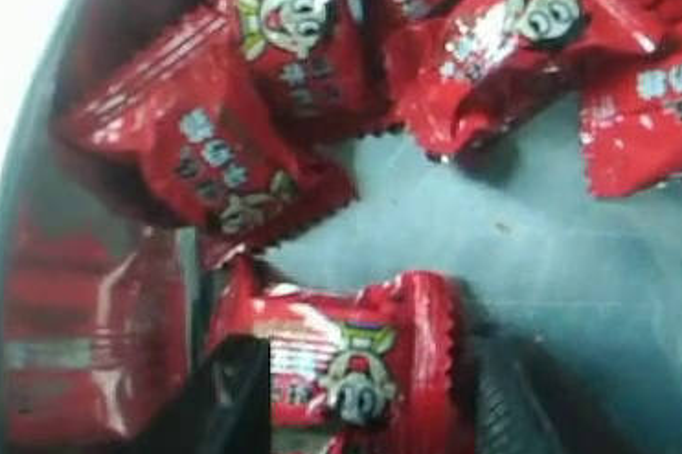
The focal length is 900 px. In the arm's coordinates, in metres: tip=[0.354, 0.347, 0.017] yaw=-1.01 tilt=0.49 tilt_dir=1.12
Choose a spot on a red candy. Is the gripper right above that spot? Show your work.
Red candy: pixel (350, 353)
Going straight down, the gripper lands at: (405, 380)
Gap right in the image ≈ -0.009 m
Gap up in the image ≈ 0.003 m
Image right, in the arm's axes = (cos(yaw), sin(yaw)) = (cos(-1.01), sin(-1.01)) = (0.532, -0.847)
Image up, in the arm's axes = (-sin(yaw), cos(yaw)) = (0.847, 0.532)
Move = gap right · image right + gap up · image up = -0.009 · (0.532, -0.847) + 0.003 · (0.847, 0.532) = (-0.002, 0.009) m
Goal = tip + move = (0.354, 0.347) + (-0.002, 0.009) = (0.352, 0.356) m
Length of the move = √((-0.002)² + 0.009²) = 0.009 m
Lined up (within 0.02 m)? 0.009 < 0.02, so yes
